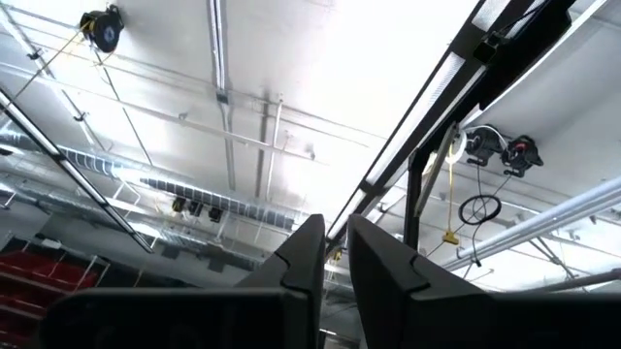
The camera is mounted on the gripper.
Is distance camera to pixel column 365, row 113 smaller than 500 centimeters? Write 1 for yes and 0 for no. 1
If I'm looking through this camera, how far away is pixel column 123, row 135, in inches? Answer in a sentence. The depth of pixel column 123, row 135 is 136.3 inches.
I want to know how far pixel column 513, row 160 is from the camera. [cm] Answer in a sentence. Pixel column 513, row 160 is at a depth of 221.9 centimeters.
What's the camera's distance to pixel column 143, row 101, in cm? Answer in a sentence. The z-distance from the camera to pixel column 143, row 101 is 289.6 centimeters.
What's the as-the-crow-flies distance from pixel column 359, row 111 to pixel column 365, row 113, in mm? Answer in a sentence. Pixel column 365, row 113 lies at a distance from pixel column 359, row 111 of about 44 millimeters.
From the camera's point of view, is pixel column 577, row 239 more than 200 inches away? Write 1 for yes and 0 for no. 0
